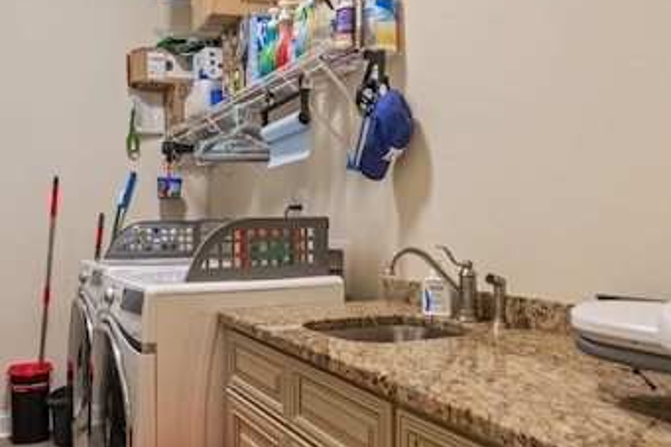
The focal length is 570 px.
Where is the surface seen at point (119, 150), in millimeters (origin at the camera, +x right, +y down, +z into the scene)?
(-1322, -445, 3287)

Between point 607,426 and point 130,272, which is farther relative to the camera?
point 130,272

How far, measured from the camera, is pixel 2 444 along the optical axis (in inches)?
109

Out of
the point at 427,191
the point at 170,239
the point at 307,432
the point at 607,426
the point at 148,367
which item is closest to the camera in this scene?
the point at 607,426

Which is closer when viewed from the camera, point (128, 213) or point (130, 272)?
point (130, 272)

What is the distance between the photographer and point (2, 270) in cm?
292

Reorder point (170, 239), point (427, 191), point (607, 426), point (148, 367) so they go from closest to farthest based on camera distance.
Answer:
1. point (607, 426)
2. point (148, 367)
3. point (427, 191)
4. point (170, 239)

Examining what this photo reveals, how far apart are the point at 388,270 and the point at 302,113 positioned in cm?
74

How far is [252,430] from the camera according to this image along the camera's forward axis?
144cm

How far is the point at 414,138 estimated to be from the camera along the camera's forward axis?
1880mm

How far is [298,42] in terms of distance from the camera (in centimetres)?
204

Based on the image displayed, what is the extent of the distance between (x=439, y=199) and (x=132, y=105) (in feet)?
7.43

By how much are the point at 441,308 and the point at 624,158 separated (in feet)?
1.85

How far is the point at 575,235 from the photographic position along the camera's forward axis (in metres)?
1.43

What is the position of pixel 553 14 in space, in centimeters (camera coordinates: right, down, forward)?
(49, -48, 147)

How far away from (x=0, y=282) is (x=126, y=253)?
895 millimetres

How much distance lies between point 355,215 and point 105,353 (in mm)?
1030

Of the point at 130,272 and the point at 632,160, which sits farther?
the point at 130,272

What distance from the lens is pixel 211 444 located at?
5.28ft

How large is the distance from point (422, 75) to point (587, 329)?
1.14 meters

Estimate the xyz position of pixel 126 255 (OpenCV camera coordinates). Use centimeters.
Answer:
(-104, 16, 269)

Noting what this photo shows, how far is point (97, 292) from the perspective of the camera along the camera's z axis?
2130 millimetres

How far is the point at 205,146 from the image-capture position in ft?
9.13
